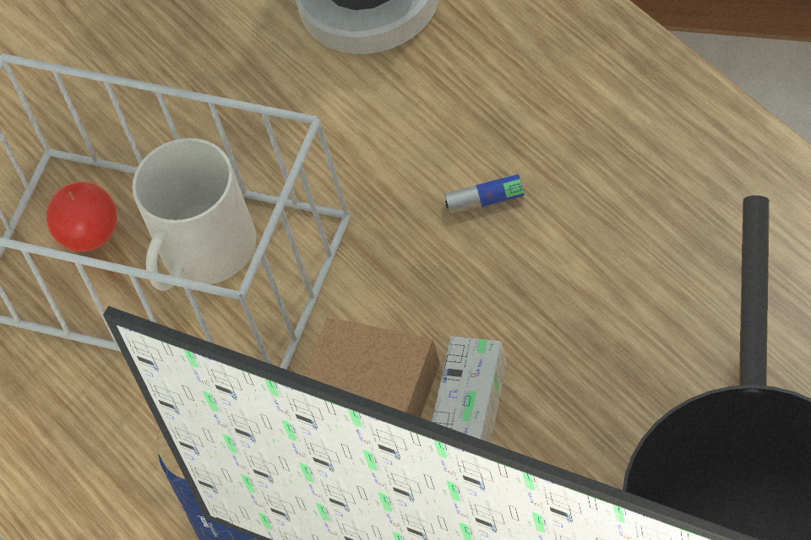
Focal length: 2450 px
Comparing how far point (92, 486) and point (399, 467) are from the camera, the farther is point (92, 486).
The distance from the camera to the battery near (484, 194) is 2.23 meters.
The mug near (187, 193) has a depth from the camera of 2.27 meters.
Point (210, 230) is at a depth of 2.18 meters.
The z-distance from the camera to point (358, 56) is 2.36 meters.
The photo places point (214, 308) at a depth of 2.23 meters.
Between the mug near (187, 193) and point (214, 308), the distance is 0.12 meters.
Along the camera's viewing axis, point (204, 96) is 2.16 meters out.
